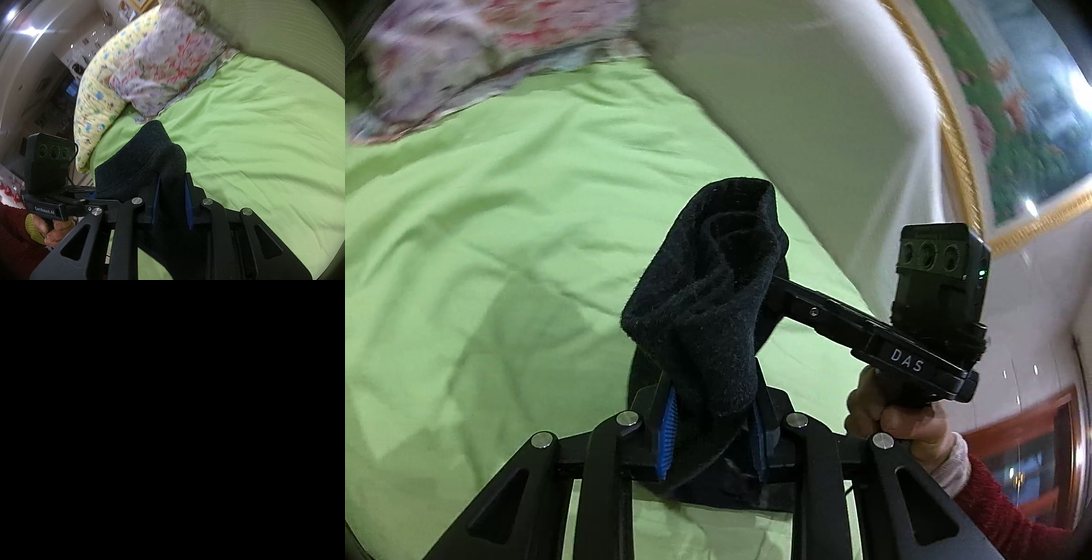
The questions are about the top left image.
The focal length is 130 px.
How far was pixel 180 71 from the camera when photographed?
0.342 metres

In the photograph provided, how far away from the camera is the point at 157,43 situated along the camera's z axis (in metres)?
0.305

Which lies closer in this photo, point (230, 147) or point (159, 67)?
point (230, 147)

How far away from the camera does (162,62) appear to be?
1.081 ft

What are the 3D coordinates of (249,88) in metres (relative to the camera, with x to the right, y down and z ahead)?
(0.176, -0.119, 0.238)

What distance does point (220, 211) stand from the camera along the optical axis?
0.068 metres

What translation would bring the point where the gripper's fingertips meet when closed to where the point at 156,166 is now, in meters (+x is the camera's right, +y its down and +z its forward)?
(-0.015, -0.012, 0.002)

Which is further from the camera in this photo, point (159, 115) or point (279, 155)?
point (159, 115)

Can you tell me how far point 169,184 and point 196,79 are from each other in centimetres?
34.3

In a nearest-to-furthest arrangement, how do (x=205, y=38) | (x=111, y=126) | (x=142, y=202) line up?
(x=142, y=202) < (x=205, y=38) < (x=111, y=126)

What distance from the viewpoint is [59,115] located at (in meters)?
1.965

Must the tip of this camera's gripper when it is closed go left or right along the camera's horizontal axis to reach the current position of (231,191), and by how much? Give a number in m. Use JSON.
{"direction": "right", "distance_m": 0.098}

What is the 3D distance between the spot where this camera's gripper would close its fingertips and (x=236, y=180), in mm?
127

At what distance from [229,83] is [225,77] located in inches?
1.17

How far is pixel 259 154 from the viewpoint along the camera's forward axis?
182mm

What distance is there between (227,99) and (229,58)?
15.7 centimetres

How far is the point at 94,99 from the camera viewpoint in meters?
0.429

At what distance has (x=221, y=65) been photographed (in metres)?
0.318

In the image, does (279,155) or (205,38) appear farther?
(205,38)

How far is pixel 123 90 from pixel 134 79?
0.052 meters

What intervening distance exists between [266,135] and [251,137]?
0.030 metres

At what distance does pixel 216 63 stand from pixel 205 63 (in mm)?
35

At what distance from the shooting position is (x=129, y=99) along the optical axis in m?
0.388

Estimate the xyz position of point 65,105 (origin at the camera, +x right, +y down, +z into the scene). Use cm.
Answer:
(-221.2, -77.8, 206.4)

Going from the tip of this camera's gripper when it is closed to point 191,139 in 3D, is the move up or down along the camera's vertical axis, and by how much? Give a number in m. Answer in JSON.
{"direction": "up", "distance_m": 0.041}

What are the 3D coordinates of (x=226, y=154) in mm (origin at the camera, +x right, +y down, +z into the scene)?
(101, 24, 222)

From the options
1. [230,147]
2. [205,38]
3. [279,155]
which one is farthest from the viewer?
[205,38]
